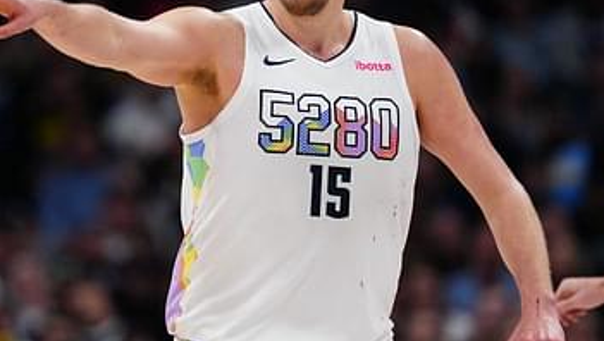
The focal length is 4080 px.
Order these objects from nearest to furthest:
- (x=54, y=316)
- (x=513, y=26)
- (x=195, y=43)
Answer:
(x=195, y=43), (x=54, y=316), (x=513, y=26)

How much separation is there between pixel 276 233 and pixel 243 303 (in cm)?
26

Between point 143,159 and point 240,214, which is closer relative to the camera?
point 240,214

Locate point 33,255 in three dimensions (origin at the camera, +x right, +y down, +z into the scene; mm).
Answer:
(-1965, 624, 29853)

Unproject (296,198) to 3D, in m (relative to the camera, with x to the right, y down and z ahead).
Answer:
(-0.02, 0.10, 13.84)

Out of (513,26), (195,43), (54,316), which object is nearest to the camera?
(195,43)

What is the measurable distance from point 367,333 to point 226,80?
0.99 metres

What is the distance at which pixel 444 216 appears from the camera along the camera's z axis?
2910cm

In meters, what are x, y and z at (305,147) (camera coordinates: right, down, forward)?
(0.01, -0.08, 13.88)

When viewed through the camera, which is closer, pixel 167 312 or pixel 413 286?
pixel 167 312

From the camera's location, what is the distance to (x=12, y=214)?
31676 millimetres

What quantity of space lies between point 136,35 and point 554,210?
15.2 meters

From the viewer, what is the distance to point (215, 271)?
13944 mm

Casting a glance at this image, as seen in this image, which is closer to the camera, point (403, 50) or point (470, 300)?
point (403, 50)

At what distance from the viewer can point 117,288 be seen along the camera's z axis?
29.1m

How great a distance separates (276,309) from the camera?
1378 cm

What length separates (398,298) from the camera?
28.0m

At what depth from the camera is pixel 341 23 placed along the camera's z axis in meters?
14.5

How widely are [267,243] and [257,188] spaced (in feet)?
0.62

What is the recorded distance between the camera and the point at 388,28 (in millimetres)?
14668

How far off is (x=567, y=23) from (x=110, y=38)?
19.7 m

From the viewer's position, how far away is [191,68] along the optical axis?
1377 cm

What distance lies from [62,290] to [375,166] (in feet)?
46.9
